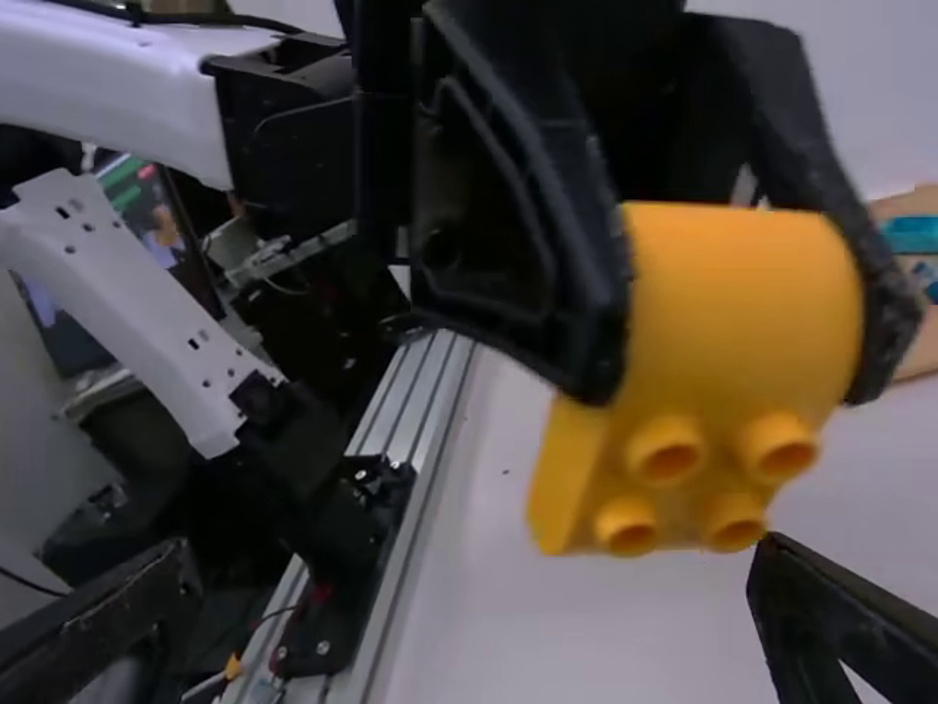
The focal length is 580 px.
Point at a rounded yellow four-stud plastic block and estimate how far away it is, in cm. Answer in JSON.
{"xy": [748, 321], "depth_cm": 6.7}
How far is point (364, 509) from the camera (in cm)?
47.2
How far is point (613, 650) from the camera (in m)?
0.35
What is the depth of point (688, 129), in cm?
11.7
